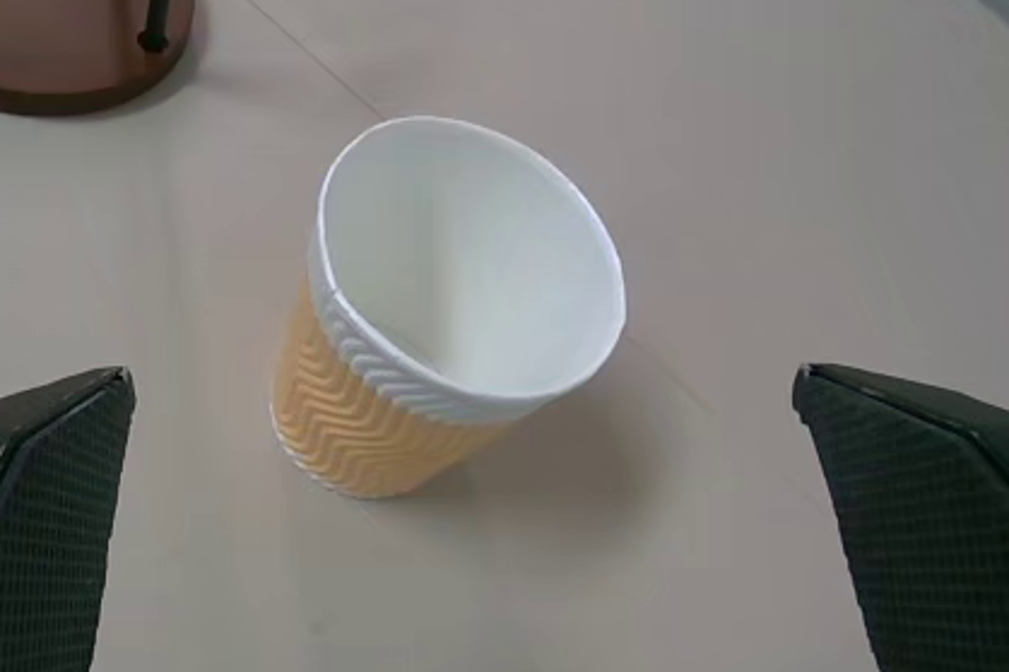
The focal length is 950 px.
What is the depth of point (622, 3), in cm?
43.7
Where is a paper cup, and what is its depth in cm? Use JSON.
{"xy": [463, 299], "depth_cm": 25.5}
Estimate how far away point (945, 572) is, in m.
0.08
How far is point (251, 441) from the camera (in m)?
0.26
